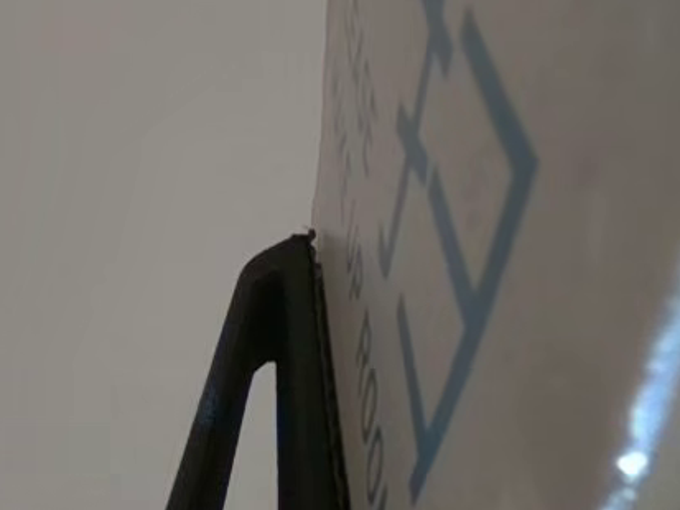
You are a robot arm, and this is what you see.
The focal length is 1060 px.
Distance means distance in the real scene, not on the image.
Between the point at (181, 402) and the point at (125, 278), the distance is 0.111 m.
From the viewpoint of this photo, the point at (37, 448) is 0.702 m away.
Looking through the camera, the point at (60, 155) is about 0.570 m away.
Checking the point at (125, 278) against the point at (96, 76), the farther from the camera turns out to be the point at (125, 278).
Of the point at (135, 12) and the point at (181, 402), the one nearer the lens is the point at (135, 12).
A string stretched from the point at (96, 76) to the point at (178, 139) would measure 0.059 m.
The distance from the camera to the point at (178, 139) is 0.582 m.
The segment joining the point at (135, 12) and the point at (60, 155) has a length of 0.092 m.
